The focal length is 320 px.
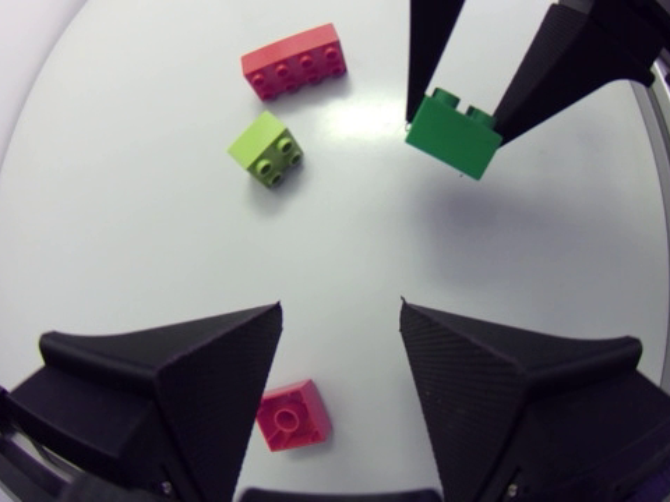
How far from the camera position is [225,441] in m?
0.08

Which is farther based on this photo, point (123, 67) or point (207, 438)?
point (123, 67)

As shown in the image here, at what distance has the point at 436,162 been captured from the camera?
168 millimetres

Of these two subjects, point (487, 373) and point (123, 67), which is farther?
point (123, 67)

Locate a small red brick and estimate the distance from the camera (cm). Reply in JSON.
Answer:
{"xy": [291, 416], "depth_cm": 14.9}

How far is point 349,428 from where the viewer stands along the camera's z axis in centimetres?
15.6

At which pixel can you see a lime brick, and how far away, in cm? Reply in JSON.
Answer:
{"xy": [265, 148], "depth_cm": 15.5}

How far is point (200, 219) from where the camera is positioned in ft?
0.63

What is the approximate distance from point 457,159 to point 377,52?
0.13m

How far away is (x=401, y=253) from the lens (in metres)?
0.17

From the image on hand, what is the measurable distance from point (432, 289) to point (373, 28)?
0.610 feet

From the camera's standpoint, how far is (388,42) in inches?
7.29

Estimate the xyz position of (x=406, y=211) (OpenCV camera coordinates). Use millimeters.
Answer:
(39, -21, 167)

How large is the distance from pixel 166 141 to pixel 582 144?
296 mm

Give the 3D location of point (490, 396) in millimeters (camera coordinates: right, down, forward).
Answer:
(35, 34, 60)

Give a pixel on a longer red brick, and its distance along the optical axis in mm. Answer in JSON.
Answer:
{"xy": [293, 59], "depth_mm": 165}

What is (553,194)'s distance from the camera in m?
0.15

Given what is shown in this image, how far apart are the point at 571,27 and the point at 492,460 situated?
0.12 metres

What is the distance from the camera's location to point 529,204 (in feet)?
0.51
